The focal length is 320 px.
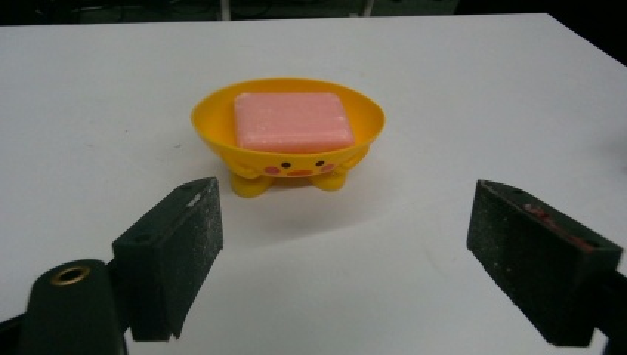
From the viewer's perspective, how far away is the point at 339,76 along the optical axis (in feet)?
1.131

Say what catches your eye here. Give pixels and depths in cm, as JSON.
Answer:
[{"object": "yellow dish", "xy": [289, 136], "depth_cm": 20.0}]

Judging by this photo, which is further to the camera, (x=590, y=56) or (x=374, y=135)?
(x=590, y=56)

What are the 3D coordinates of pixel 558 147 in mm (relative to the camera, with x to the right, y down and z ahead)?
(251, -31, 326)

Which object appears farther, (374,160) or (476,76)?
(476,76)

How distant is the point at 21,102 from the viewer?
25.6 centimetres

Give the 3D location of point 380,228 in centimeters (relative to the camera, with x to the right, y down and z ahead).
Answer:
(4.9, 3.7, 23.3)

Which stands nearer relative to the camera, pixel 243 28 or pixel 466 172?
pixel 466 172

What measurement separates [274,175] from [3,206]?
6.79 inches

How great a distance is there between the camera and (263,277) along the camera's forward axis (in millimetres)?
199

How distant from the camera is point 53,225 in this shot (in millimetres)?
199

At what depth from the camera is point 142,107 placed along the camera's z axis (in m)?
0.274

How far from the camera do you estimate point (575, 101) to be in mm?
388

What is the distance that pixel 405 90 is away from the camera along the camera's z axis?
34.7cm

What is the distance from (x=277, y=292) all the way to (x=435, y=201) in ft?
0.471

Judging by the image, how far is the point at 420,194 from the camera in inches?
10.21

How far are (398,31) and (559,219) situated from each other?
16.53 inches

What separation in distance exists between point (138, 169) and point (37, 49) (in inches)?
7.25
